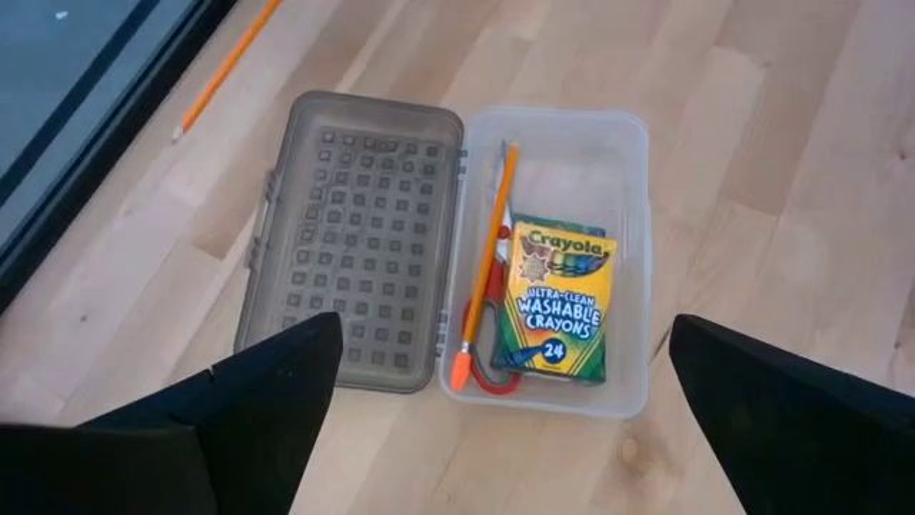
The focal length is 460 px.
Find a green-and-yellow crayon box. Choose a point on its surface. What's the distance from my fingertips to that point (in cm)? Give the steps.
Where the fingertips would meet: at (504, 343), depth ≈ 11.0 cm
Green-and-yellow crayon box: at (561, 263), depth ≈ 31.2 cm
Forward = object depth - fingertip depth = 31.2 - 11.0 = 20.2 cm
Right of the fingertips ≈ 5.7 cm
Down from the fingertips ≈ -1.8 cm
Total distance = sqrt(forward^2 + right^2 + down^2) = sqrt(20.2^2 + 5.7^2 + (-1.8)^2) = 21.1 cm
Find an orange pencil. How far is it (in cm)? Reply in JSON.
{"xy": [189, 115], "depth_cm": 41.4}
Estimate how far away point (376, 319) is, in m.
0.346
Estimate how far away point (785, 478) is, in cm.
7.3
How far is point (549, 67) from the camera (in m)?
0.400
